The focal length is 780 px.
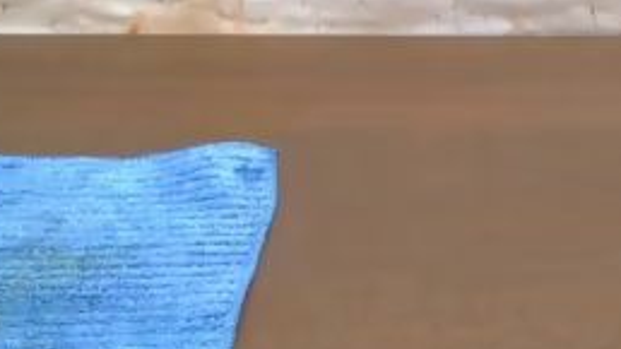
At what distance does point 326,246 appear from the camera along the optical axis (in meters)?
0.400

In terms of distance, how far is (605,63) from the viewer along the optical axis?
562mm

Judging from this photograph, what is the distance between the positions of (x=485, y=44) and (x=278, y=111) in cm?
18.3

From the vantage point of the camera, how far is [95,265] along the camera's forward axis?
395 millimetres

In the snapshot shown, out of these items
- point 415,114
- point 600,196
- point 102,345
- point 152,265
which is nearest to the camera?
point 102,345

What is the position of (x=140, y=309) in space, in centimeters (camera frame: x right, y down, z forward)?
(-7.2, 5.9, 36.7)

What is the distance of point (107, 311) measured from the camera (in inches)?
14.50

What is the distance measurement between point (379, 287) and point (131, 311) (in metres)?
0.110

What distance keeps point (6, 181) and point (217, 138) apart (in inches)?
4.57

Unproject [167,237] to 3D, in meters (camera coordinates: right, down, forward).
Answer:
(-0.068, 0.030, 0.408)

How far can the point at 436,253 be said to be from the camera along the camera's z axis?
388 millimetres

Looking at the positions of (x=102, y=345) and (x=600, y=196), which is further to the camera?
(x=600, y=196)

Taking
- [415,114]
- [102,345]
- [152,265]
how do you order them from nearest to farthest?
[102,345]
[152,265]
[415,114]

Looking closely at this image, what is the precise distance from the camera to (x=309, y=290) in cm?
37.4

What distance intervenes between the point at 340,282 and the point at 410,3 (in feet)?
1.012

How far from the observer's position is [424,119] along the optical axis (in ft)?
1.650

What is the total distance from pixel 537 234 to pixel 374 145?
4.92 inches

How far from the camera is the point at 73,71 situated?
58.5cm

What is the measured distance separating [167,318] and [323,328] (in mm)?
68

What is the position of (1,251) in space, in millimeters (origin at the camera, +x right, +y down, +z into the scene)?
(-145, 36, 409)

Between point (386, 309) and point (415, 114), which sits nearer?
point (386, 309)

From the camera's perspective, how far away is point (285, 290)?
376 mm
